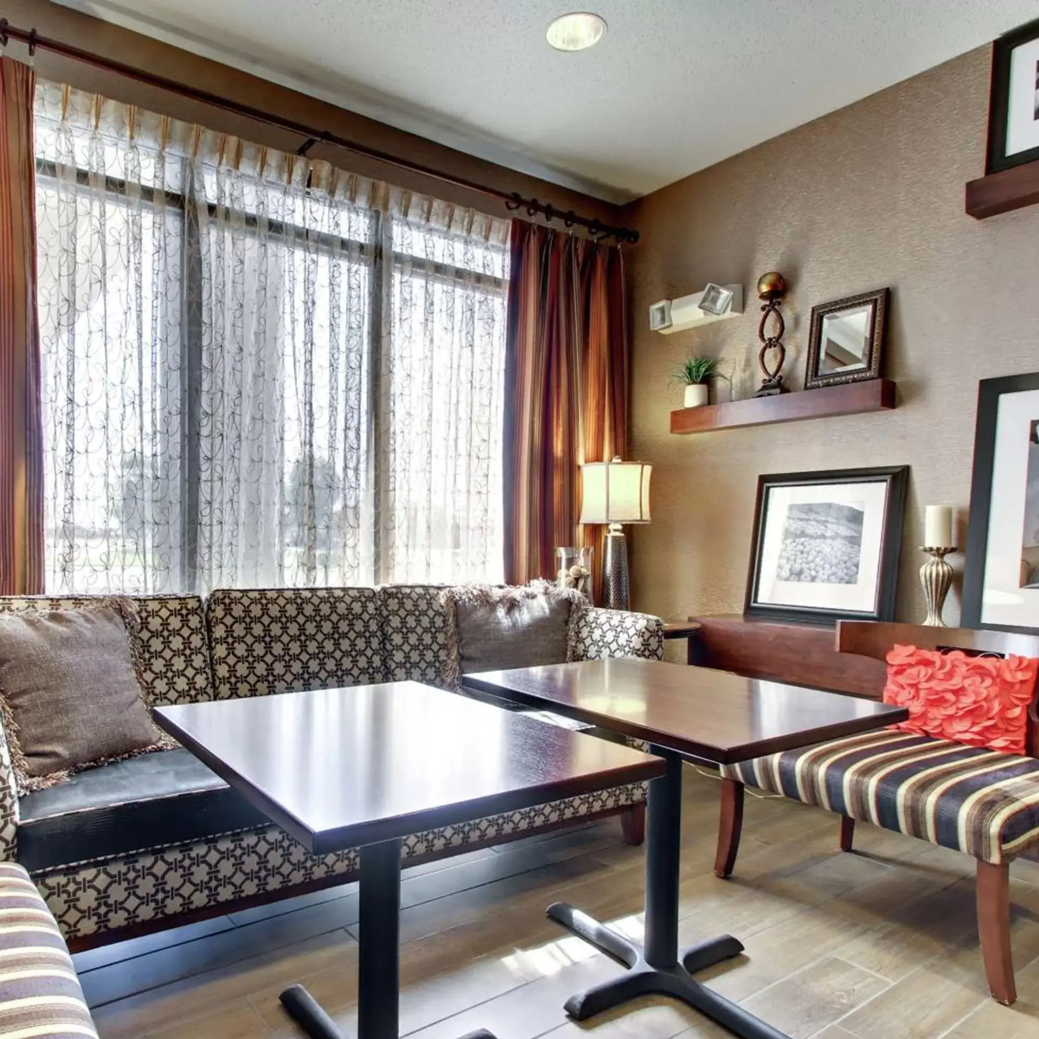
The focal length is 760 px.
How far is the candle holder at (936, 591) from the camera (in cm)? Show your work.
Edge pixels: (937, 546), (935, 626)
Actual span ≈ 27.1 cm
Span in the image = √((937 − 935)² + (626 − 546)²) = 80 px
Depth = focal length × actual span ÷ span in the image = 760 × 27.1 ÷ 80 = 257.4 cm
